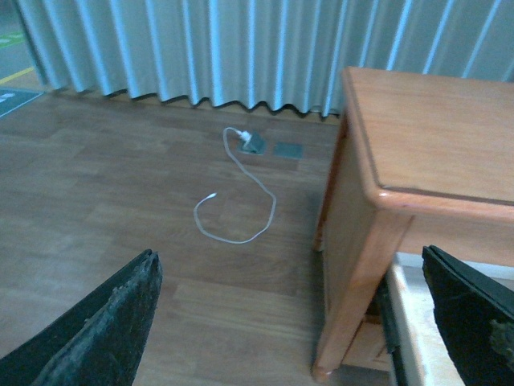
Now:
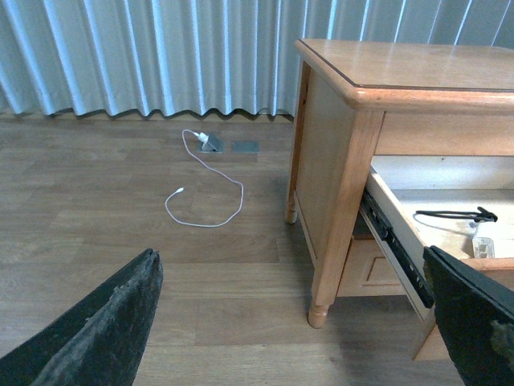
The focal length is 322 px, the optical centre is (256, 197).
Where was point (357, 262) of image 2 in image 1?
[367, 341]
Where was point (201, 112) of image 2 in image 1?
[250, 106]
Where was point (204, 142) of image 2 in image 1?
[246, 142]
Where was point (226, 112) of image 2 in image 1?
[275, 107]
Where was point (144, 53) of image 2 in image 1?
[198, 42]
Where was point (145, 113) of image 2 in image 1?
[194, 102]
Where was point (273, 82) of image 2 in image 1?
[329, 81]
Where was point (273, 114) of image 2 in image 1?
[324, 114]
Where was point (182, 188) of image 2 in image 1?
[215, 193]
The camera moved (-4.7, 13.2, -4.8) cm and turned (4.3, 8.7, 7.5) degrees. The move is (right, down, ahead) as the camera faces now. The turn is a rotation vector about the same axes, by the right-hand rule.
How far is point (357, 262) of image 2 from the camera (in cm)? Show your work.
In image 1: (367, 341)
Lens distortion: small
Corrected for the turn = (367, 341) rotated by (-4.3, -8.7, -7.5) degrees = (337, 351)
Parallax in y = 351 - 262 = 89 px
Pixels from centre = 351 - 197 = 154 px
Depth = (focal length × move down - pixels from centre × move ahead) / parallax = (322 × 13.2 - 154 × (-4.8)) / 89 = (4250.4 - (-739.2)) / 89 = 4989.6 / 89 = 56.1 cm
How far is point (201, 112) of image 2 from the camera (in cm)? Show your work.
In image 1: (250, 106)
Lens distortion: small
Corrected for the turn = (250, 106) rotated by (-4.3, -8.7, -7.5) degrees = (191, 135)
Parallax in y = 135 - 112 = 23 px
Pixels from centre = 135 - 197 = -62 px
Depth = (focal length × move down - pixels from centre × move ahead) / parallax = (322 × 13.2 - (-62) × (-4.8)) / 23 = (4250.4 - 297.6) / 23 = 3952.8 / 23 = 171.9 cm
